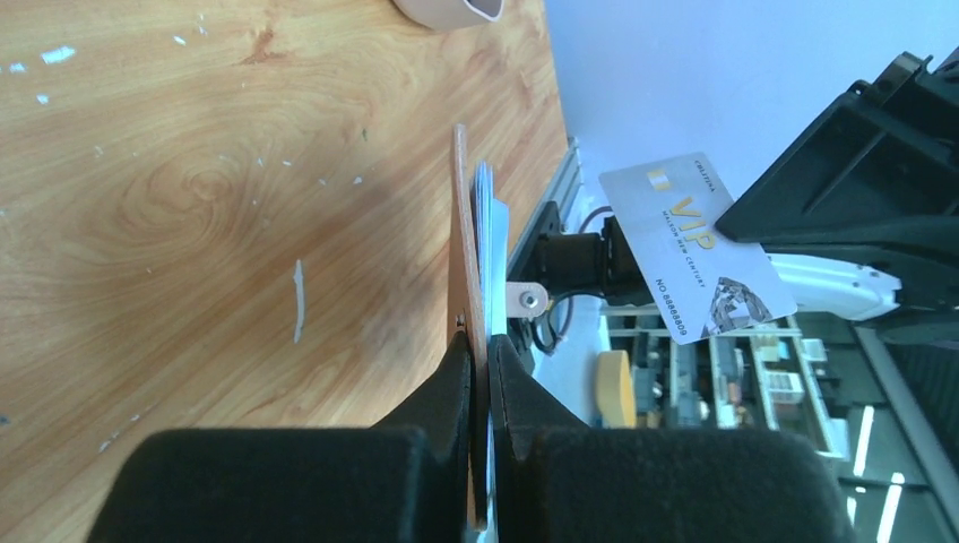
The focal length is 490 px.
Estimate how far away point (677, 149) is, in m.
0.714
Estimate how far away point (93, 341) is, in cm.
13.0
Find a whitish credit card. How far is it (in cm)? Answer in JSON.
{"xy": [717, 289], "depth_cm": 19.7}
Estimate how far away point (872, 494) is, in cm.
360.8
